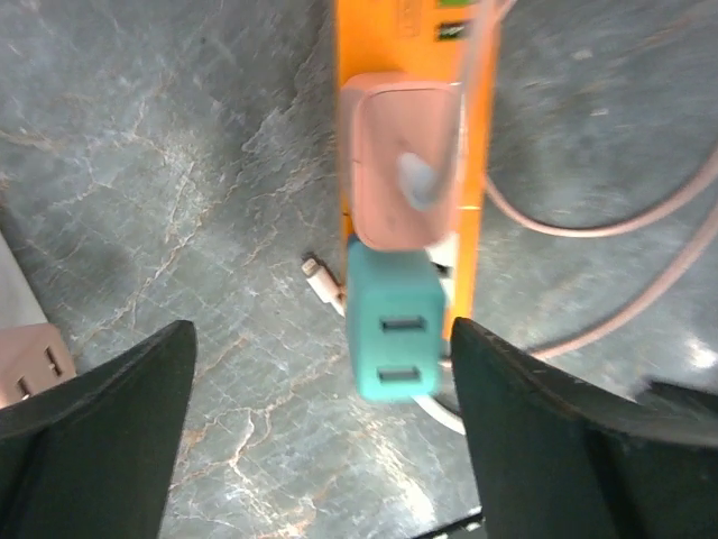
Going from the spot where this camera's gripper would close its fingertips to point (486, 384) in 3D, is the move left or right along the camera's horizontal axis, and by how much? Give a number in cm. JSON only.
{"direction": "right", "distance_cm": 4.2}

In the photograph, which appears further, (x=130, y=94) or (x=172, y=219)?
(x=172, y=219)

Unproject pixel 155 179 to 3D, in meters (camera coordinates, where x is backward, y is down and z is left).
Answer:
(-0.187, -0.036, 0.081)

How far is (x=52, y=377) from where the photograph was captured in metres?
0.162

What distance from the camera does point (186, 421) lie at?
0.240 metres

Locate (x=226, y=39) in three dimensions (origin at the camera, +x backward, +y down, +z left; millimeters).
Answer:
(-169, -81, 47)

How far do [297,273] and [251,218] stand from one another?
1.24 inches

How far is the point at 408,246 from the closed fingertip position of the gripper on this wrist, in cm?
4.0

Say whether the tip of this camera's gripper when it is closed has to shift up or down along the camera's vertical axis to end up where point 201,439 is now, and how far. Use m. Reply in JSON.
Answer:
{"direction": "down", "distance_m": 0.069}

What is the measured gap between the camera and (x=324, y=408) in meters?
0.245

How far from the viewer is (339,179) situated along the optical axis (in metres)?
0.195

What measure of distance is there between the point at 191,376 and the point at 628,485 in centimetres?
11.3

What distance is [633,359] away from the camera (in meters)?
0.252

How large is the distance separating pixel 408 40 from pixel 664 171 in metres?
0.131

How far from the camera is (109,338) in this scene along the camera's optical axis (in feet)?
0.704

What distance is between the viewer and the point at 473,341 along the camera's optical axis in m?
0.128

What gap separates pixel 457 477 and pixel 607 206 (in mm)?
166

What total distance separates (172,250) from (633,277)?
0.680 feet

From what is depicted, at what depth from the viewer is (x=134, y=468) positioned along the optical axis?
0.098m

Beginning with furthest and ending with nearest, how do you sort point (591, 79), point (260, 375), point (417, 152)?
1. point (260, 375)
2. point (591, 79)
3. point (417, 152)

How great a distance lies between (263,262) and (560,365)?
0.513ft

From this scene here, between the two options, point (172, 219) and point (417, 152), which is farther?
point (172, 219)

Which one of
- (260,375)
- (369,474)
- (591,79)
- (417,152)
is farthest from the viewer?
(369,474)

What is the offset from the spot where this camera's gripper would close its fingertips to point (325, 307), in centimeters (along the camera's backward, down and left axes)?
(-7.1, -0.2, 0.4)

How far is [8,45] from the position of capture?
161 millimetres

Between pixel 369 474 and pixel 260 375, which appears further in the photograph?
pixel 369 474

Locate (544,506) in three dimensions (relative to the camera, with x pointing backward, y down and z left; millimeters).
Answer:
(-87, 42, -33)
